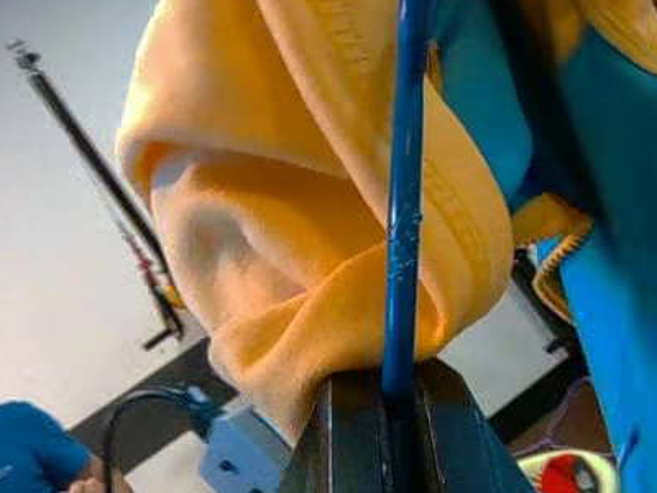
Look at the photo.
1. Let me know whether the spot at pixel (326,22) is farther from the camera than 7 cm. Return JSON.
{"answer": true}
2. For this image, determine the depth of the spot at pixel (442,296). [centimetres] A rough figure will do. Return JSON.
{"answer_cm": 9}
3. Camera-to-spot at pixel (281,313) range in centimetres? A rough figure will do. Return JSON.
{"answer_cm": 10}
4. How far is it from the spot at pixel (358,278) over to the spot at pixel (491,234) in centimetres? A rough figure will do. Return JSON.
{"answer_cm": 2}
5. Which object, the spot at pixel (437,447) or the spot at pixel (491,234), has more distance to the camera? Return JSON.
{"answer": "spot at pixel (491,234)"}
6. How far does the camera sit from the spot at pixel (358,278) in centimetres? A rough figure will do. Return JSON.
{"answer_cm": 9}
